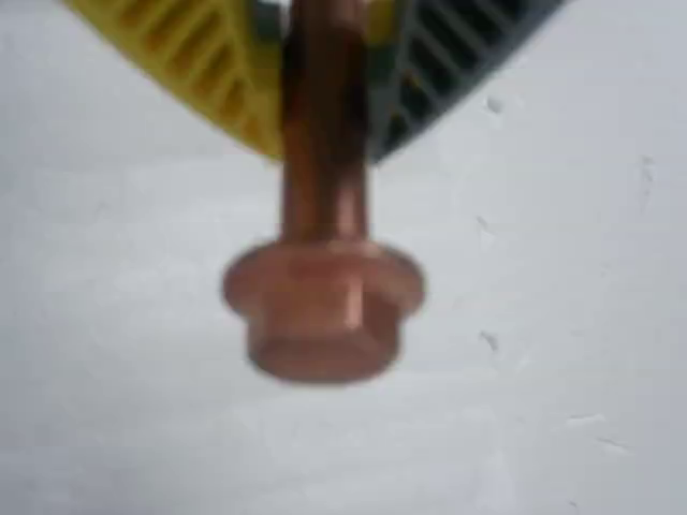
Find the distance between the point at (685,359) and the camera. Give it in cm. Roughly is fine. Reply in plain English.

Along the camera's viewing axis, the point at (685,359) is 22 cm out.

